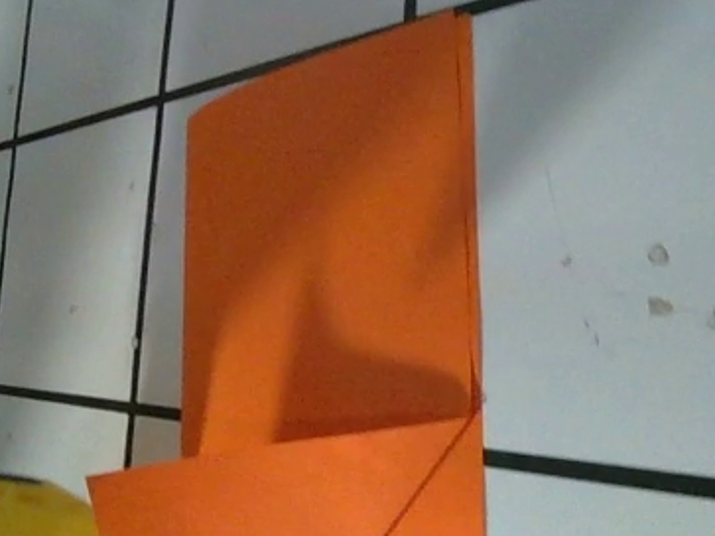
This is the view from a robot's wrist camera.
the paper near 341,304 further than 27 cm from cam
No.

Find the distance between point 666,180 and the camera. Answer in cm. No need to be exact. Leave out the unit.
15

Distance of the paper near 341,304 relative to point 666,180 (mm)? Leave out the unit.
81

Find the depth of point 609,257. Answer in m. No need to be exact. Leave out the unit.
0.15

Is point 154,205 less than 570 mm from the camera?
Yes.

